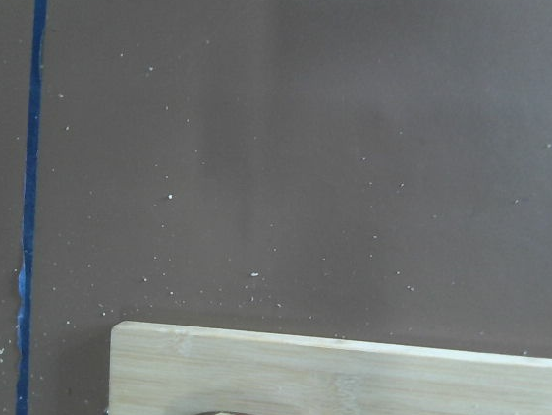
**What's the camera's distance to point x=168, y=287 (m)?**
0.325 meters.

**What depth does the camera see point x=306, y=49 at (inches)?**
About 12.0 inches from the camera.

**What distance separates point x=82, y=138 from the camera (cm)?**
I'd say 33.2 centimeters.

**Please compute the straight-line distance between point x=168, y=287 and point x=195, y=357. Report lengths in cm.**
I'd say 5.3 centimeters.

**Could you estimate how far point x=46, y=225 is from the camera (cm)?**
33.8 centimeters.

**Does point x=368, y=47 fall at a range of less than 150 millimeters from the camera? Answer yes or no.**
No.

